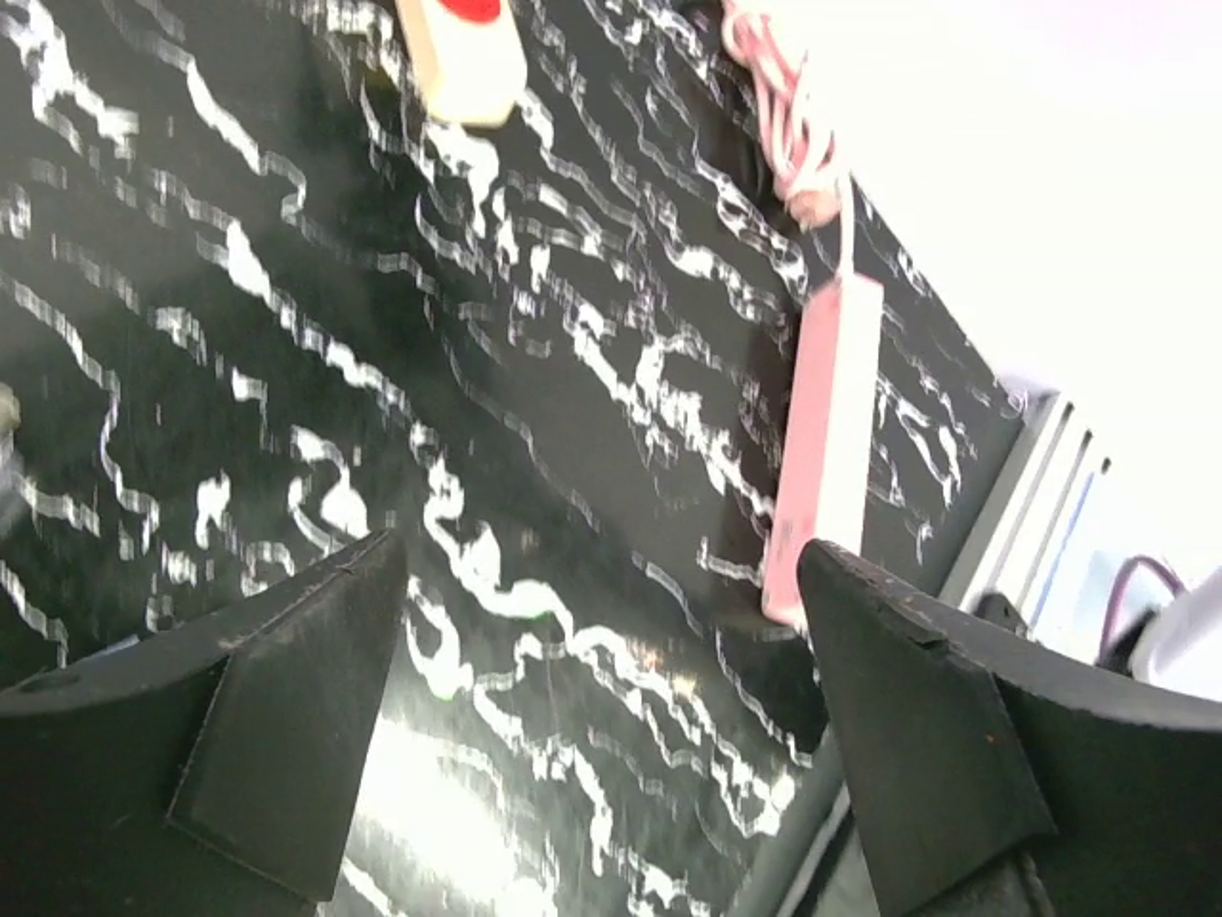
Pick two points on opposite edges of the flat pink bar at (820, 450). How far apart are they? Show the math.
True span ≈ 4.5 cm
Edge pixels: (785, 445), (867, 457)
Span in the image = √((867 − 785)² + (457 − 445)²) = 83 px
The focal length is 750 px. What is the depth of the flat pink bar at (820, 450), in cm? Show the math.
Distance = focal length × true span / span in the image = 750 × 4.5 / 83 = 40.7 cm
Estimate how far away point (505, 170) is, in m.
0.380
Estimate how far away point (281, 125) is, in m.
0.326
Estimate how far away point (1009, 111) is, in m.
0.492
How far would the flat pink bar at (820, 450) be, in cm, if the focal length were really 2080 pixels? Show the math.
Distance = focal length × true span / span in the image = 2080 × 4.5 / 83 = 112.8 cm
